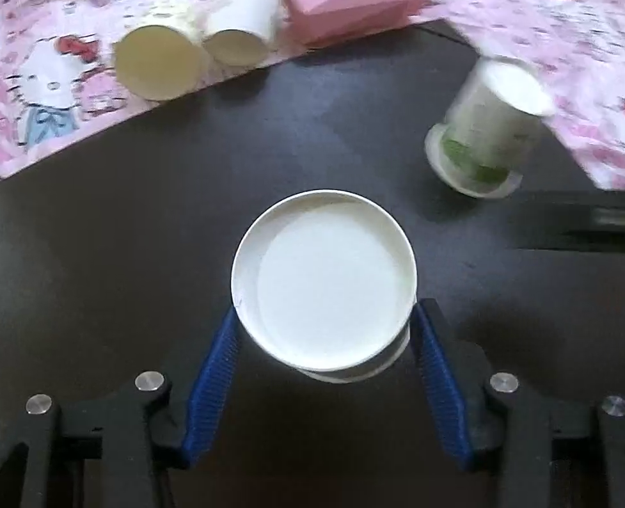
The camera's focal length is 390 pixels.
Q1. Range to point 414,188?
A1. 10.4 inches

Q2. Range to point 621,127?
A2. 11.1 inches

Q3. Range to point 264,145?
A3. 10.5 inches

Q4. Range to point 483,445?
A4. 2.6 inches

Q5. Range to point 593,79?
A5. 12.1 inches

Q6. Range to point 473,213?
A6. 10.2 inches

